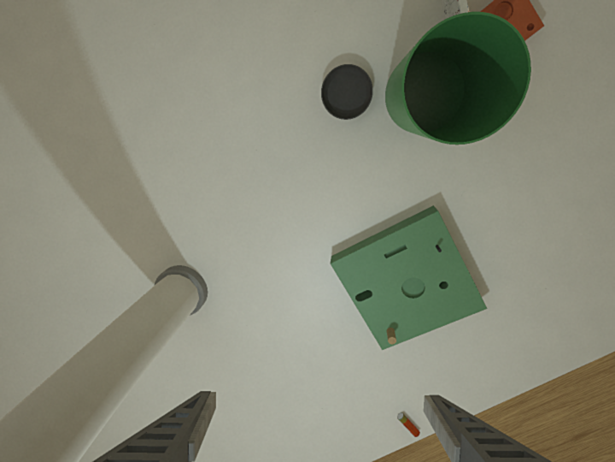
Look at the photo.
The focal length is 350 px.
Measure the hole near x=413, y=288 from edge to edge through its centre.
About 3 cm.
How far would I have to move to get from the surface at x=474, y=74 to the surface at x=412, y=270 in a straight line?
About 27 cm.
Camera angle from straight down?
About 20 degrees.
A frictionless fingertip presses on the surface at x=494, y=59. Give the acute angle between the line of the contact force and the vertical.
About 90 degrees.
